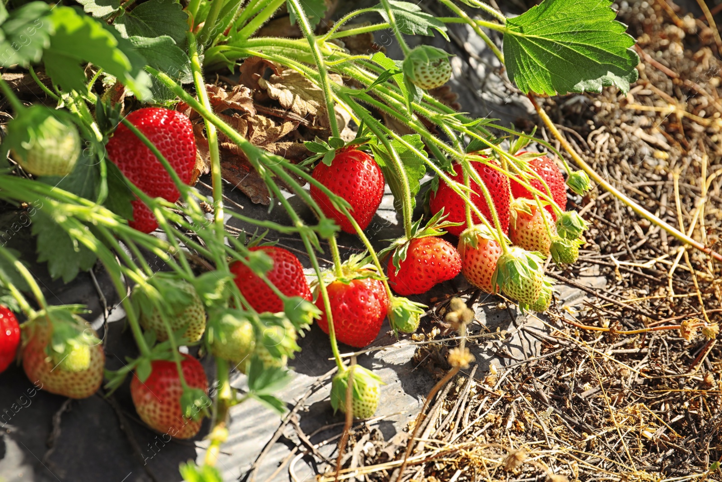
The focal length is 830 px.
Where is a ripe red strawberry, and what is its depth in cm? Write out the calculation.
Location: (144, 159)
Endpoints: (146, 228), (160, 108)
Span in the image = sqrt((160 - 146)^2 + (228 - 108)^2) = 121 px
True span: about 4.9 cm
Distance = focal length * true span / span in the image = 830 * 4.9 / 121 = 33.6 cm
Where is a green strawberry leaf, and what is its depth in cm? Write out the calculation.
Location: (92, 50)
Endpoints: (53, 35), (150, 80)
Span in the image = sqrt((150 - 53)^2 + (80 - 35)^2) = 107 px
True span: about 3.6 cm
Distance = focal length * true span / span in the image = 830 * 3.6 / 107 = 27.9 cm
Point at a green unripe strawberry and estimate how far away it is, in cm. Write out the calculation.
Location: (43, 142)
Endpoints: (11, 120), (74, 164)
Span in the image = sqrt((74 - 11)^2 + (164 - 120)^2) = 77 px
True span: about 2.5 cm
Distance = focal length * true span / span in the image = 830 * 2.5 / 77 = 26.9 cm
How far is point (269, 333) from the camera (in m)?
0.279
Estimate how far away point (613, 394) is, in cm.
42.1
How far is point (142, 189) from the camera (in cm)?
33.2
